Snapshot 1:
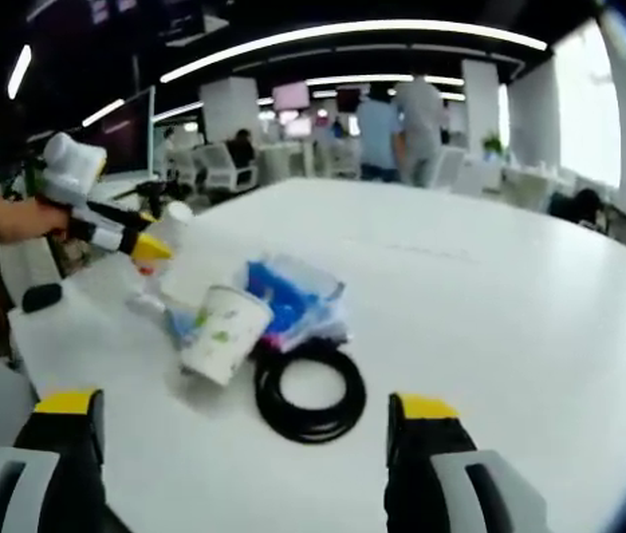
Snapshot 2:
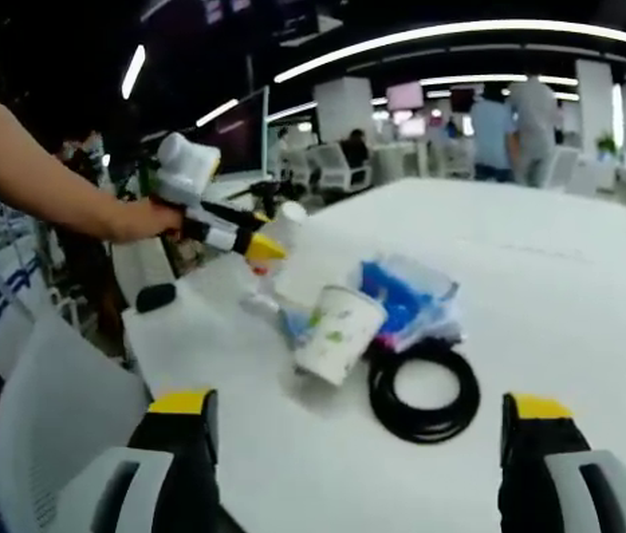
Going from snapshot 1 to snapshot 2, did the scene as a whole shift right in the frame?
Yes
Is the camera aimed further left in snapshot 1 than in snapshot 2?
No
